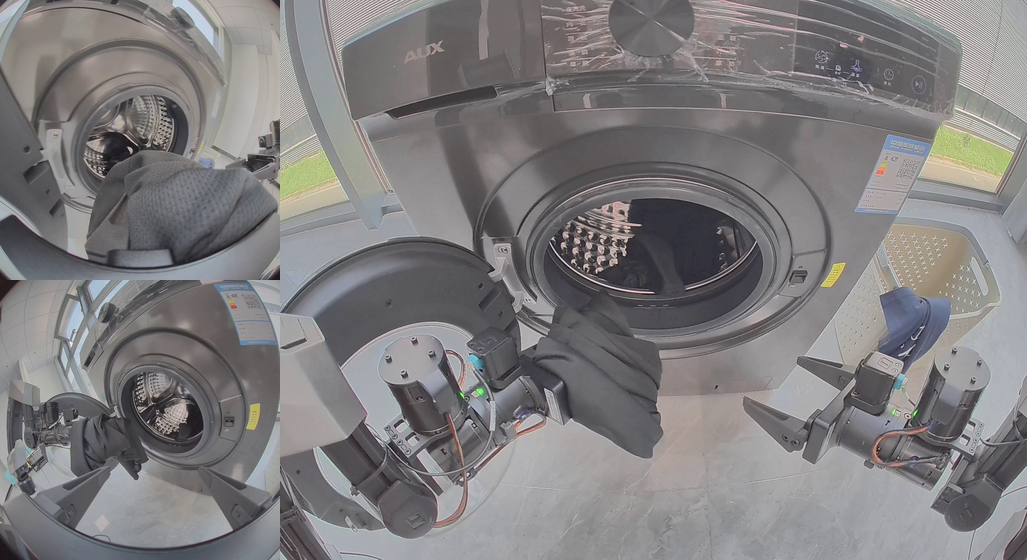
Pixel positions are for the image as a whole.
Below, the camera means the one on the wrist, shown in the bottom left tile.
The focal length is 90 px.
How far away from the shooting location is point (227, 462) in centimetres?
17.3

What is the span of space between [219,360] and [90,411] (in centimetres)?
40.9

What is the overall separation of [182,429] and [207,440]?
0.189 m

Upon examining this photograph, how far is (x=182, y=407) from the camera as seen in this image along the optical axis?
504 millimetres

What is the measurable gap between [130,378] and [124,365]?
0.134 feet

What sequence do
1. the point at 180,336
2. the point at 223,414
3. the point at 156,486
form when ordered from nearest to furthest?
the point at 180,336, the point at 223,414, the point at 156,486

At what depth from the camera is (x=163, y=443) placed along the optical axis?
0.388 meters

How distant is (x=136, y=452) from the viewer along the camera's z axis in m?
0.243

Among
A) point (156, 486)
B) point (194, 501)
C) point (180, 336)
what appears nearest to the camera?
point (180, 336)

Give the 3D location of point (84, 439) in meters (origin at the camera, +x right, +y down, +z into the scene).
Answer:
(-0.126, 0.042, 0.198)

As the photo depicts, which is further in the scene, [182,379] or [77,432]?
[77,432]

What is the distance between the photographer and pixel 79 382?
2.190m

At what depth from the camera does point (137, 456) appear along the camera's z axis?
244 millimetres

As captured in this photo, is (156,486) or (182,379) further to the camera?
(156,486)

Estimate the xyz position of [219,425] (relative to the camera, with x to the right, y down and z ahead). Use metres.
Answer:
(0.164, 0.012, 0.157)

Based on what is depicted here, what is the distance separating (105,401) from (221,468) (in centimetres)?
50.1

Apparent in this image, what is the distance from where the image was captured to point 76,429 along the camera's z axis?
0.649ft

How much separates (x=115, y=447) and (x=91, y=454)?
0.056 meters

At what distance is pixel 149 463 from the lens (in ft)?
1.573

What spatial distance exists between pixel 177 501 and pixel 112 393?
2.014 feet

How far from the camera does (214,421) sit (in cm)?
15.8

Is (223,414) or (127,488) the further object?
(127,488)

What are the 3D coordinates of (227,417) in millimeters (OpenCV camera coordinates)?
(166, -4, 136)
